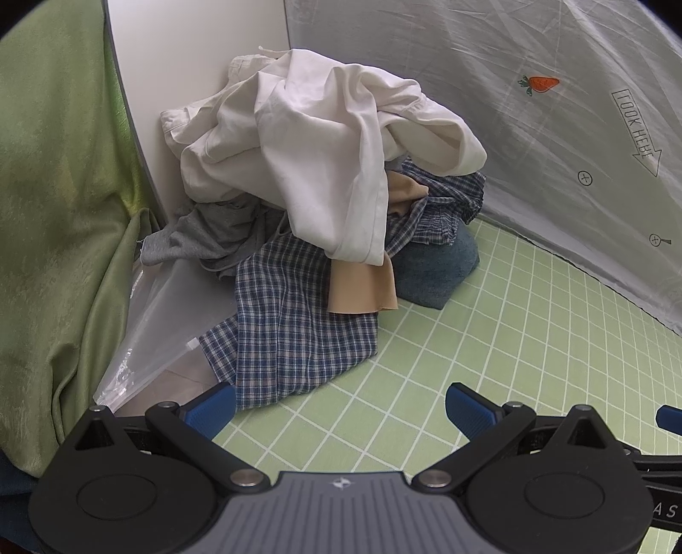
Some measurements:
Between the spot at (333, 246) and the spot at (556, 187), the object deeper in the scene is the spot at (556, 187).
The camera depth at the spot at (453, 61) is 39.6 centimetres.
The spot at (509, 218) lies at a distance from the spot at (556, 187) of about 11.4 centimetres.
The camera is separated from the spot at (192, 360) by 33.6 centimetres.
The camera's distance to the spot at (228, 334) comes out to 32.7 centimetres.
In this photo, of the spot at (194, 312) and the spot at (509, 218), the more distant one is the spot at (509, 218).
